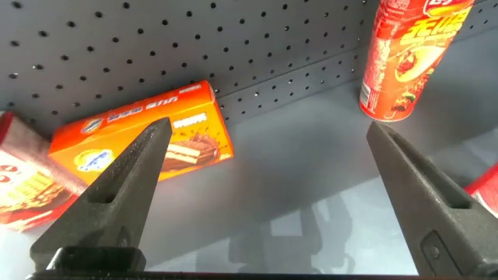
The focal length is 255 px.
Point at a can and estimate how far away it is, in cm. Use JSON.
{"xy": [409, 54], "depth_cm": 26.8}
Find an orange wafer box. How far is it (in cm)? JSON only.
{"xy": [185, 106], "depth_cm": 26.8}
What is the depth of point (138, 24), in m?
0.24
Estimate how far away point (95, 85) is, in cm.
27.1
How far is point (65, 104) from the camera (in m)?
0.27
